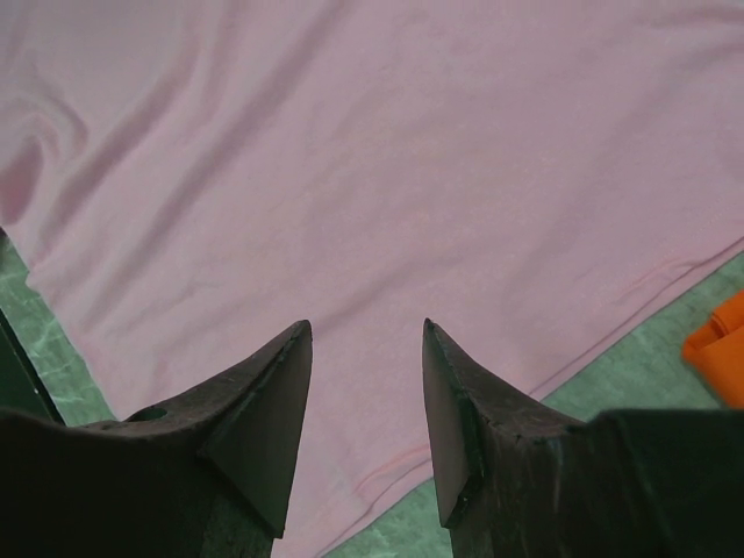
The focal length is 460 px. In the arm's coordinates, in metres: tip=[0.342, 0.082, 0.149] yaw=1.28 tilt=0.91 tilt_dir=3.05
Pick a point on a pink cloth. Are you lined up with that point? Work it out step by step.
Pink cloth: at (515, 171)
Going straight down, the gripper lands at: (430, 309)
Gap right in the picture ≈ 0.051 m
Gap up in the picture ≈ 0.082 m
Picture right, in the arm's axes = (cos(yaw), sin(yaw)) = (cos(1.28), sin(1.28)) = (0.287, 0.958)
Picture up, in the arm's axes = (-sin(yaw), cos(yaw)) = (-0.958, 0.287)
Move = gap right * picture right + gap up * picture up = 0.051 * (0.287, 0.958) + 0.082 * (-0.958, 0.287) = (-0.064, 0.072) m
Goal = tip + move = (0.342, 0.082) + (-0.064, 0.072) = (0.278, 0.154) m
Length of the move = sqrt((-0.064)^2 + 0.072^2) = 0.096 m
Lined up (within 0.02 m)? 0.096 >= 0.02, so no
